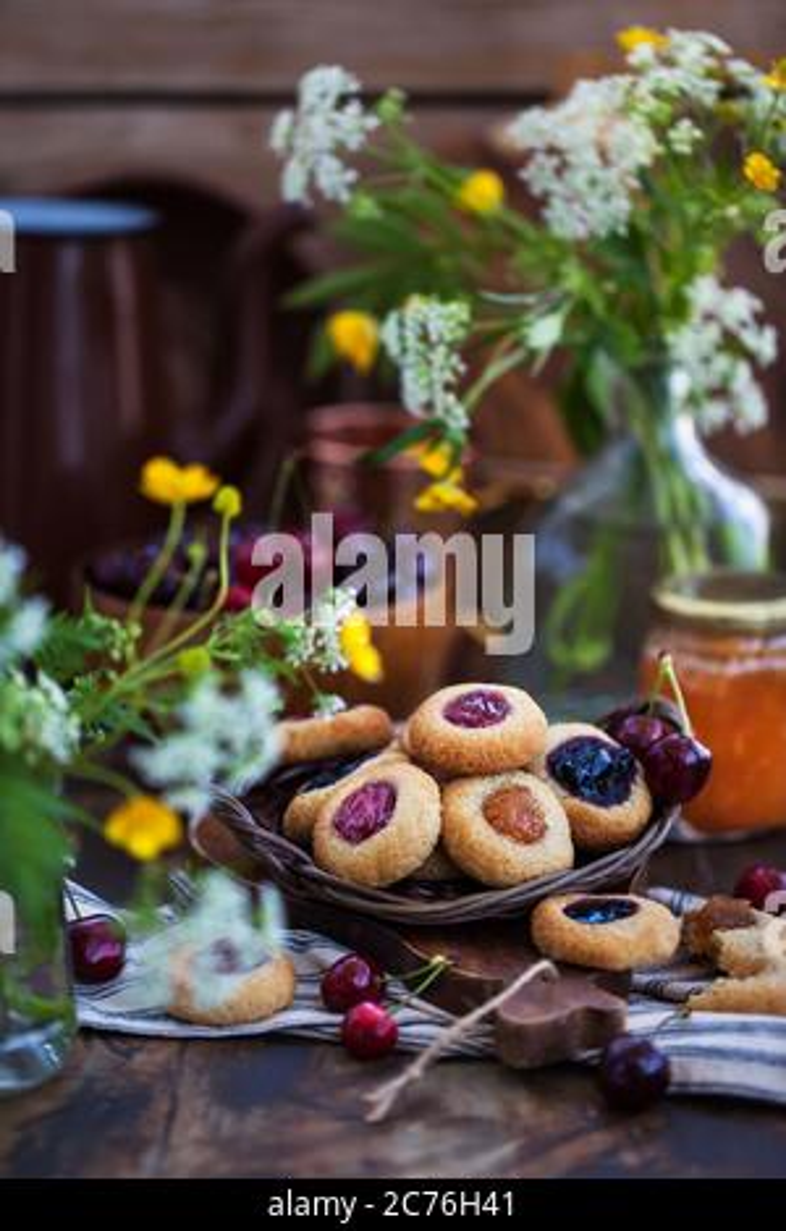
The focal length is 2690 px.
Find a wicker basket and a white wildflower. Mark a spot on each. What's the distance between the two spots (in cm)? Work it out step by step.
Wicker basket: pixel (412, 897), depth ≈ 102.1 cm
White wildflower: pixel (585, 158), depth ≈ 120.0 cm
Gap in the image plane ≈ 32.0 cm
Depth gap = 120.0 − 102.1 = 17.9 cm
Straight-line distance = √(gap in the image plane² + depth gap²) = √(32.0² + 17.9²) = 36.7 cm
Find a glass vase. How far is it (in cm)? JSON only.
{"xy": [630, 546], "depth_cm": 138.3}
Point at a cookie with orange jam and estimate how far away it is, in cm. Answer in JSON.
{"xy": [506, 828], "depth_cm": 101.0}
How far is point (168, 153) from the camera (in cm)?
178.7
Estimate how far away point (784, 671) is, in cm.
119.2
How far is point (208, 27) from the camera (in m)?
1.759
